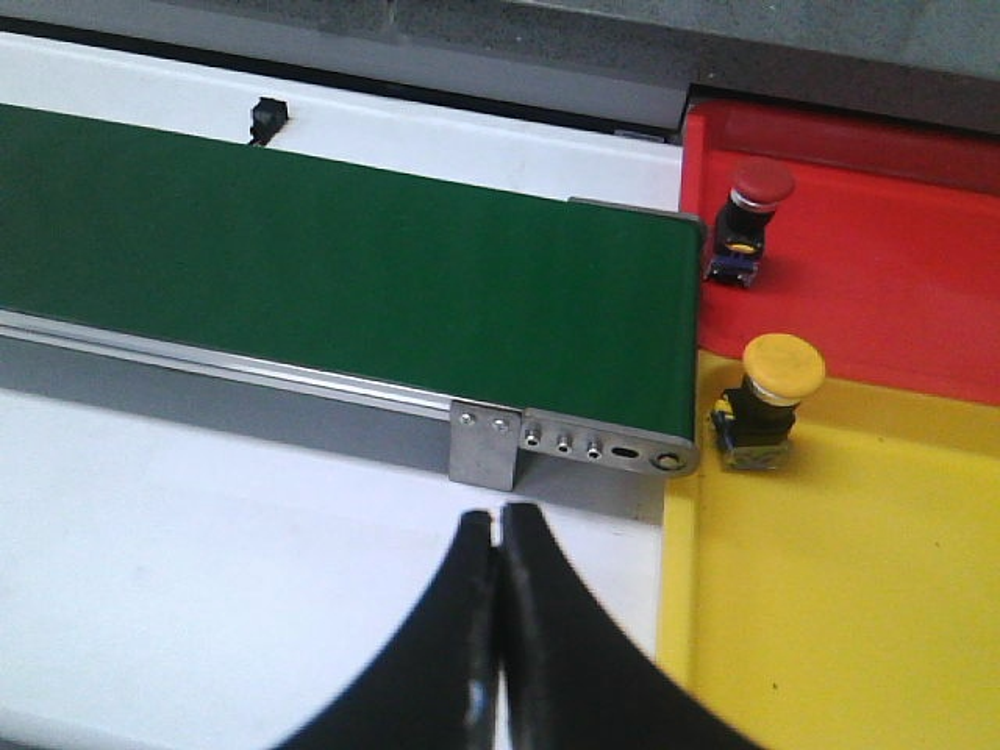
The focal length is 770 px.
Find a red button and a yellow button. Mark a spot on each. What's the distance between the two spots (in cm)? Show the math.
Red button: at (761, 180), depth ≈ 44.7 cm
Yellow button: at (786, 367), depth ≈ 36.0 cm
Offset in the image plane ≈ 10.9 cm
Depth offset = 44.7 − 36.0 = 8.7 cm
Total distance = √(offset in the image plane² + depth offset²) = √(10.9² + 8.7²) = 13.9 cm
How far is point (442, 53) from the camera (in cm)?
58.7
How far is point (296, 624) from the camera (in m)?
0.349
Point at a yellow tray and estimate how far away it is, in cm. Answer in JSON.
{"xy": [832, 597], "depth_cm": 36.8}
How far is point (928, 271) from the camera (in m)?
0.516
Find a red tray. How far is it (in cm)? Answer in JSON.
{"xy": [880, 269], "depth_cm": 51.5}
